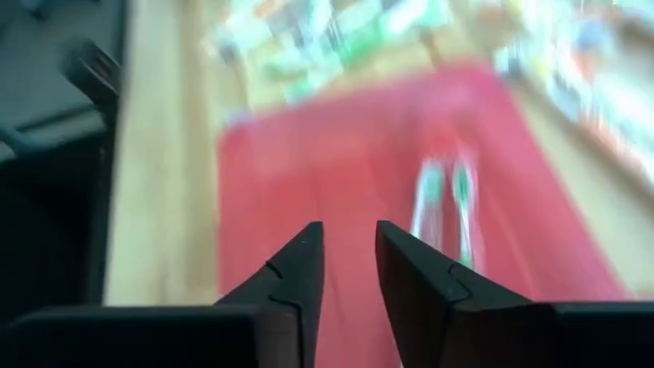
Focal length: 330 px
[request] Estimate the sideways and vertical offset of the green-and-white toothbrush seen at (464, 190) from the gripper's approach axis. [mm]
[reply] Go 90 millimeters right and 35 millimeters down.
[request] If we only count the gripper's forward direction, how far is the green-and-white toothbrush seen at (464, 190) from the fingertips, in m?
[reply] Looks like 0.125 meters.
